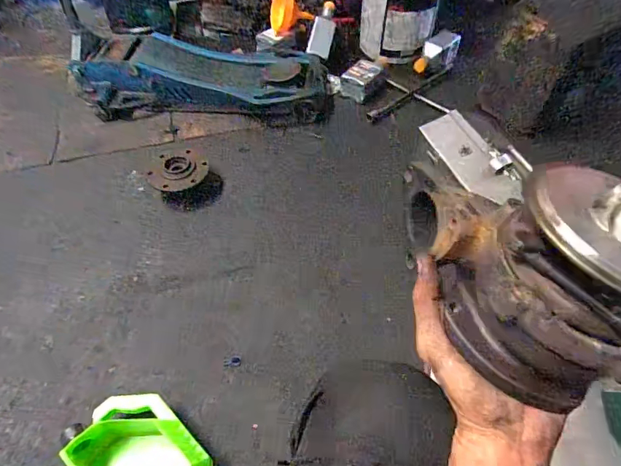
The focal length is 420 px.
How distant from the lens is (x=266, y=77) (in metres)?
1.381

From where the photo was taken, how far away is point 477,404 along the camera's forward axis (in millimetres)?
268

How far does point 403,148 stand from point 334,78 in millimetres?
358

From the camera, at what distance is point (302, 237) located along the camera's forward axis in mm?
1162

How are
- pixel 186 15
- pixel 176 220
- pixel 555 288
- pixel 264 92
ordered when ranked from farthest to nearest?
pixel 186 15 → pixel 264 92 → pixel 176 220 → pixel 555 288

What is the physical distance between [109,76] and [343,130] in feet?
2.581

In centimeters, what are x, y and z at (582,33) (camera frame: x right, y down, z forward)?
(68.8, -50.3, 105.0)

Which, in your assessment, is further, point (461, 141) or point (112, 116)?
point (112, 116)

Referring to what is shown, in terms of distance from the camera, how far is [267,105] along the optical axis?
4.538ft

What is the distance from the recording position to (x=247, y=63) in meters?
1.384

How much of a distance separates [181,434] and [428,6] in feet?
5.004

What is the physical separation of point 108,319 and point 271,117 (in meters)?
0.810

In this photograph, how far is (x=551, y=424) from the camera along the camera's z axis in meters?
0.270

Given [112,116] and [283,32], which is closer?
[112,116]

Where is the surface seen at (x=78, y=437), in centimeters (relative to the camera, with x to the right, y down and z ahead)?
(-38.5, 34.0, 69.3)

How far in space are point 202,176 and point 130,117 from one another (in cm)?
50.7

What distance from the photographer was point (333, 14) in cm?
152.1

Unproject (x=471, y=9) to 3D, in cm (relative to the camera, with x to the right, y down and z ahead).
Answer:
(56.8, -78.7, 146.7)

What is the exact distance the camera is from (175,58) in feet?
4.585

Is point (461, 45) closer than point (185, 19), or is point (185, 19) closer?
point (461, 45)

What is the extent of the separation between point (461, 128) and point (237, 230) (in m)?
0.648

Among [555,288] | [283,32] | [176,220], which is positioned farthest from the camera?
[283,32]

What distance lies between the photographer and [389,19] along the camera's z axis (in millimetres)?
1502
